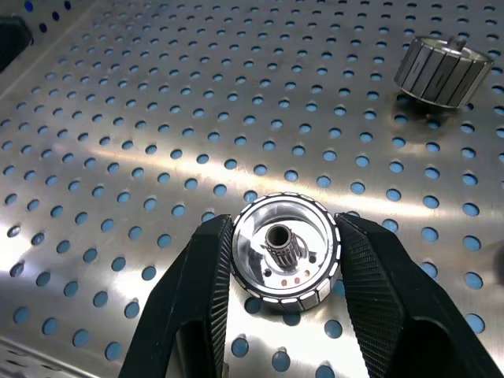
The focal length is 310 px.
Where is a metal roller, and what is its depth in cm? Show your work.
Location: (442, 72)
Opposite edges: (407, 53), (476, 87)
Size in the image = √((476 - 407)² + (87 - 53)²) = 77 px
Real size ≈ 4.2 cm
Depth = focal length × real size / size in the image = 310 × 4.2 / 77 = 16.9 cm
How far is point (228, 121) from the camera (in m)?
0.199
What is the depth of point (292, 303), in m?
0.108
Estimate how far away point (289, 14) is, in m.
0.259
